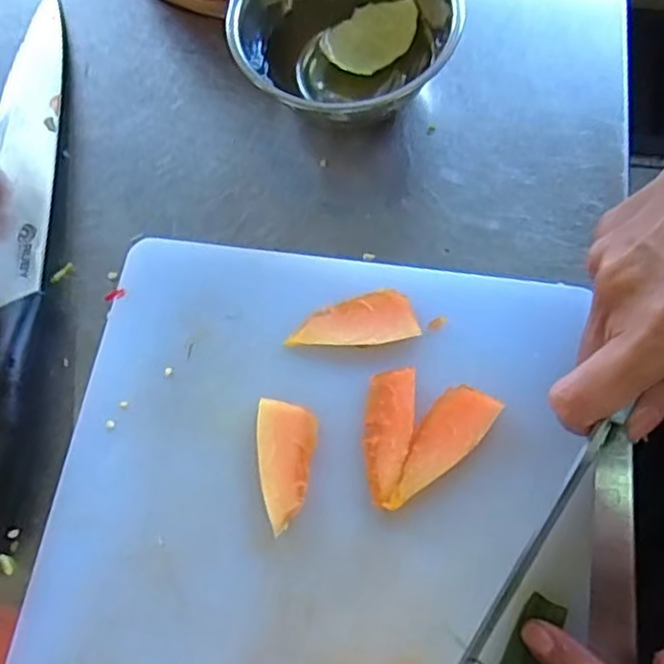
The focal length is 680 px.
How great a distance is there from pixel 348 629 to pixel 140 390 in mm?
139

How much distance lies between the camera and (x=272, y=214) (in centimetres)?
34.8

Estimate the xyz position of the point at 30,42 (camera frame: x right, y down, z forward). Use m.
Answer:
(-0.174, -0.167, 0.405)

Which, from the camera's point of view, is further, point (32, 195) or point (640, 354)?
point (32, 195)

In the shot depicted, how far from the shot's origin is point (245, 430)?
29.9 centimetres

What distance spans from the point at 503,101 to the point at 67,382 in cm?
26.4

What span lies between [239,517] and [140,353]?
90mm

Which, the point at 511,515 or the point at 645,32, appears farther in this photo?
the point at 645,32

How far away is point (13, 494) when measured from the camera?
0.310 m

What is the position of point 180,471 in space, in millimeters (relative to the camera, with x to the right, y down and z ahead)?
(-66, 61, 297)

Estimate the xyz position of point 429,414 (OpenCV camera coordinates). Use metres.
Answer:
(0.042, 0.036, 0.290)

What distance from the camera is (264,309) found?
1.047ft

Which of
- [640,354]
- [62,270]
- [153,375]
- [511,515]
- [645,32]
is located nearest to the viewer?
[640,354]

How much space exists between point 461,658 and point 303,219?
21.3cm

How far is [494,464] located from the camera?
281 mm

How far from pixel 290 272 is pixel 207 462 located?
0.317 feet

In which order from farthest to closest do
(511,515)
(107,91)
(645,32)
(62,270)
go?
(645,32), (107,91), (62,270), (511,515)

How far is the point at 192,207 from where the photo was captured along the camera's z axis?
0.356m

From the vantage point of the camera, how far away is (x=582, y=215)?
0.333 meters

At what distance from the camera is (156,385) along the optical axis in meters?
0.312

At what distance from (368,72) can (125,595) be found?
0.276 meters

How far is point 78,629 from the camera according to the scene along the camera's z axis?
0.912ft

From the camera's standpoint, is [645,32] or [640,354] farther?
[645,32]
